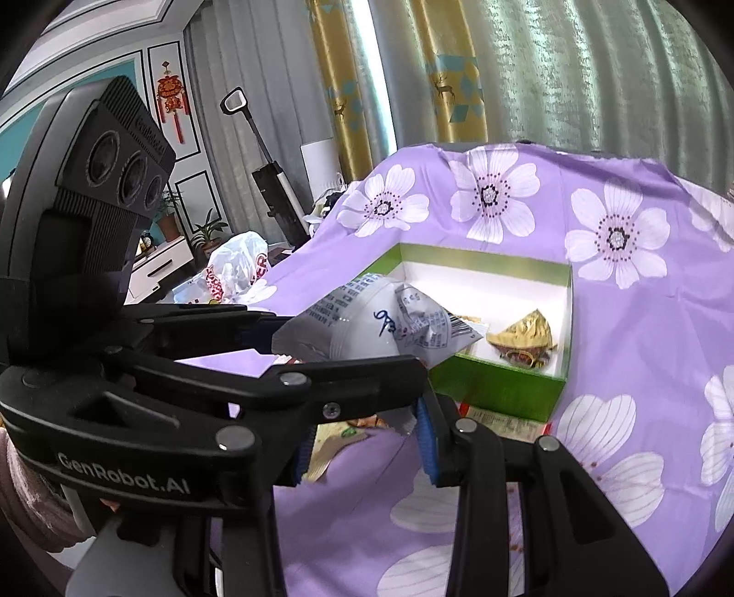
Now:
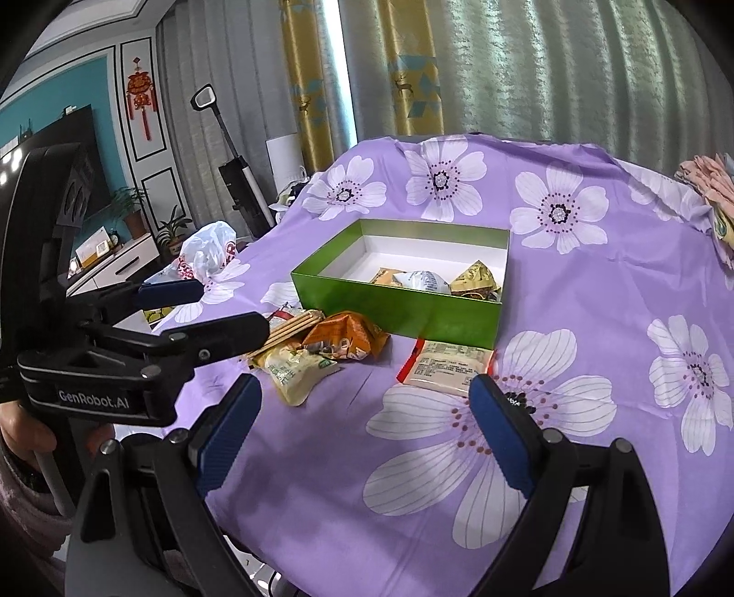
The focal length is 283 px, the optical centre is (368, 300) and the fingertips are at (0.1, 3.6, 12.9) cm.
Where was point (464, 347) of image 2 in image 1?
[515, 421]
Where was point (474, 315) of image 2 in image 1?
[529, 384]
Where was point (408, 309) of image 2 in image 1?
[452, 372]
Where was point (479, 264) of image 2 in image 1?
[536, 314]
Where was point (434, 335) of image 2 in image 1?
[480, 399]
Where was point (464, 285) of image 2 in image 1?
[514, 341]
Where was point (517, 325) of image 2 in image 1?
[575, 387]
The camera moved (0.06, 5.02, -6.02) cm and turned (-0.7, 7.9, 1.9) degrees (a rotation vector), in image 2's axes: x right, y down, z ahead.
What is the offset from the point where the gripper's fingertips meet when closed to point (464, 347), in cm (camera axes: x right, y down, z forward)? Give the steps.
In image 1: (515, 421)
Lens distortion: too large to triangulate
Depth ≈ 29.1 cm
Right of the camera ≈ 10.5 cm
Down from the camera ≈ 5.2 cm
From the fingertips = (right, down, depth) - fingertips = (10.5, 5.2, 29.1) - (0.1, 3.6, 12.9) = (10.4, 1.6, 16.2) cm
Between the fingers? no
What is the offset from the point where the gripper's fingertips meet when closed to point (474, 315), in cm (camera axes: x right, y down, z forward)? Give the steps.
In image 1: (529, 384)
Lens distortion: too large to triangulate
Depth ≈ 27.2 cm
Right of the camera ≈ 10.8 cm
Down from the camera ≈ 1.6 cm
From the fingertips = (right, down, depth) - fingertips = (10.8, 1.6, 27.2) - (0.1, 3.6, 12.9) = (10.7, -2.0, 14.3) cm
Between the fingers? no
